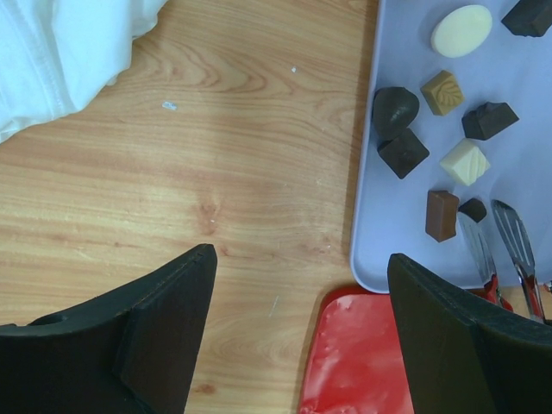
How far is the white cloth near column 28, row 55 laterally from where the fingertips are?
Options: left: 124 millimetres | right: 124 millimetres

left: 124 millimetres

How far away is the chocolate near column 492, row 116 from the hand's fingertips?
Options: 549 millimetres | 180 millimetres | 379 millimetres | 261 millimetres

180 millimetres

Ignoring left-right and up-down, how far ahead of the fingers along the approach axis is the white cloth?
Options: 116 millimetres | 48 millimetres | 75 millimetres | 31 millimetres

75 millimetres

